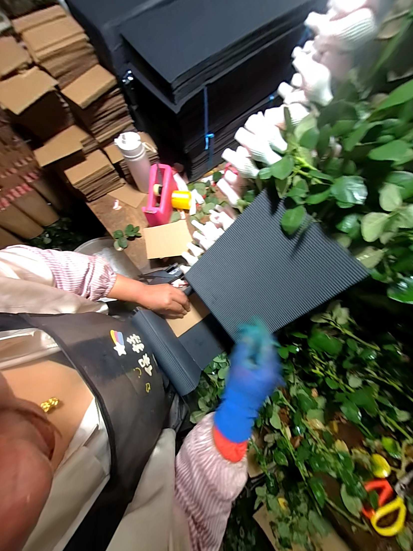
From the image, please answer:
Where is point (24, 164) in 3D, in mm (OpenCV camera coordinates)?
(-1205, -733, 1152)

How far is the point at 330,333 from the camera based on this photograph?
396 mm

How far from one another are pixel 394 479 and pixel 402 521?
0.076m

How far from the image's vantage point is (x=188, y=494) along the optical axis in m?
0.268

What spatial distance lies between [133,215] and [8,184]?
113.7cm

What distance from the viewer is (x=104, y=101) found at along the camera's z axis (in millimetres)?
527

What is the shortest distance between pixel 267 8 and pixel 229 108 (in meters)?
0.373

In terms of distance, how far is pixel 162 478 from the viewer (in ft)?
0.774

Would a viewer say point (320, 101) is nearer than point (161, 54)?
Yes

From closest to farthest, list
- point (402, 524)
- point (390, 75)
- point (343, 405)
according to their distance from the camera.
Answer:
point (390, 75) → point (343, 405) → point (402, 524)

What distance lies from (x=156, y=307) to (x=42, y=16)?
2.984ft

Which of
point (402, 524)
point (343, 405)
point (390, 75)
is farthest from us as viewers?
point (402, 524)

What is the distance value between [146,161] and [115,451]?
72.9 centimetres

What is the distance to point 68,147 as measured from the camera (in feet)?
1.843

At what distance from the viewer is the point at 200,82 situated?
0.415 m

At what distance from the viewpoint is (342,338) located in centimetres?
39.6

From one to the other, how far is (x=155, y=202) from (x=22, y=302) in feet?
1.568

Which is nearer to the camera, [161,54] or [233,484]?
[233,484]

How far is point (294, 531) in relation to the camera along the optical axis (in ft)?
2.051

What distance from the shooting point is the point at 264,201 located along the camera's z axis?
12.33 inches

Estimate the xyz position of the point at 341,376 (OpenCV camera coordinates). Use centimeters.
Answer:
(33.9, 25.2, 43.7)

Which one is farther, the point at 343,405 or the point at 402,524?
the point at 402,524

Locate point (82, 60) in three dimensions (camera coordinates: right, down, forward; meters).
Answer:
(-0.370, -0.640, 0.520)
